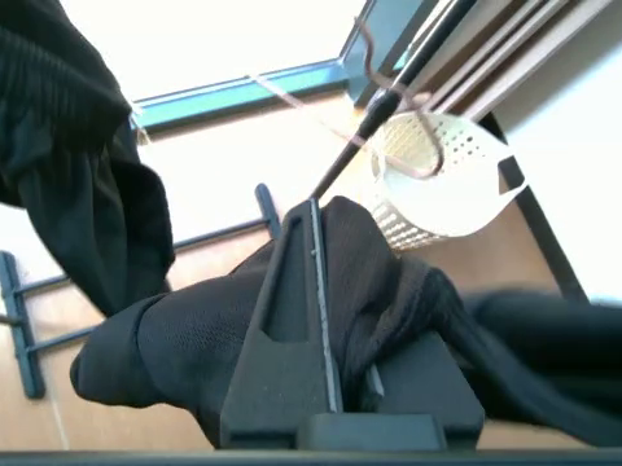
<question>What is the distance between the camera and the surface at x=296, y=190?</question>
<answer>Somewhere near 139.8 cm.</answer>
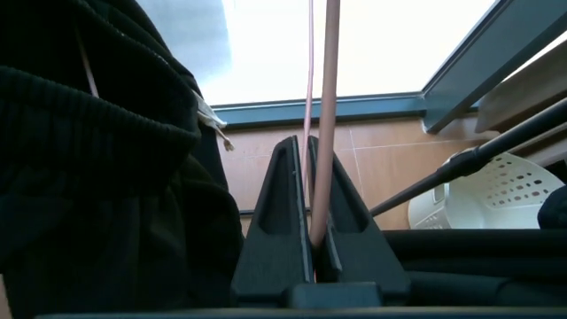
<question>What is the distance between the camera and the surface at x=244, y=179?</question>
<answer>Somewhere near 122.0 cm.</answer>
